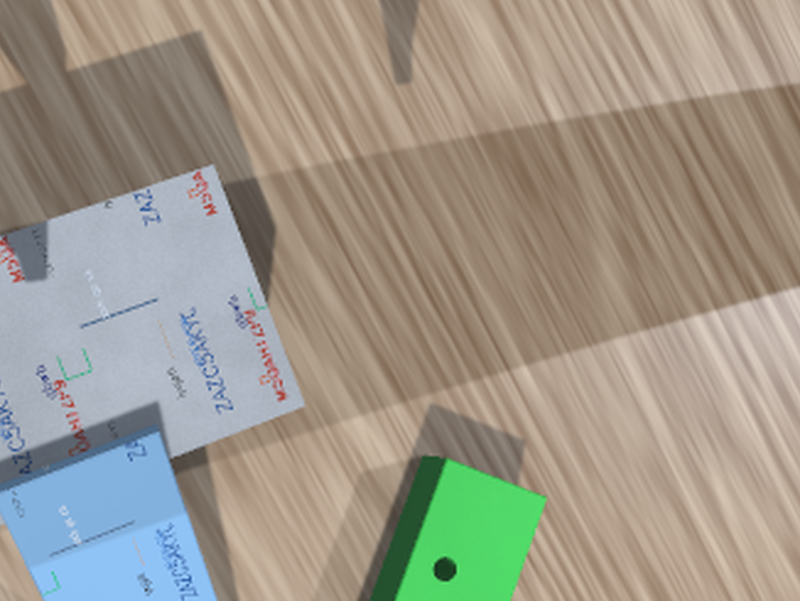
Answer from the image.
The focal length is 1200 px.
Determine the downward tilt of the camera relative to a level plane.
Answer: About 74°
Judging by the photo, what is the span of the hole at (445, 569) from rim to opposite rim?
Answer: About 8 mm
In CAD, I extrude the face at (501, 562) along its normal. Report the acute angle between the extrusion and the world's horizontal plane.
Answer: About 90°
